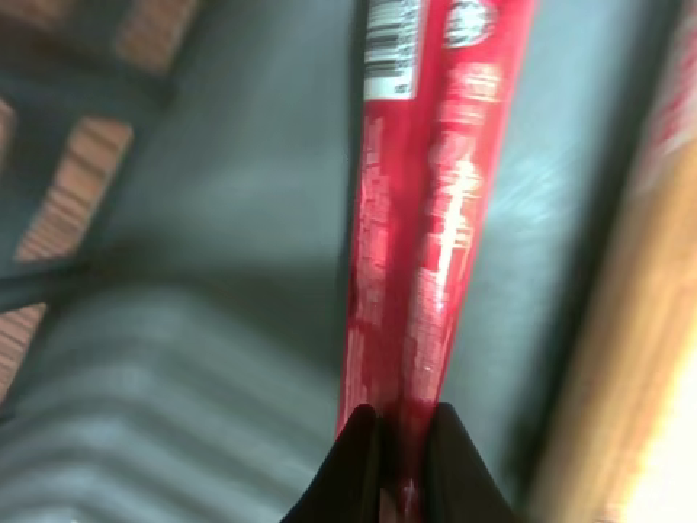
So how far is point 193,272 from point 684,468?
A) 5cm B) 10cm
B

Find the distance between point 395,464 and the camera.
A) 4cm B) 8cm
B

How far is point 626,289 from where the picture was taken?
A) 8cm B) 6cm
A

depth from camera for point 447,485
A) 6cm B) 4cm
A

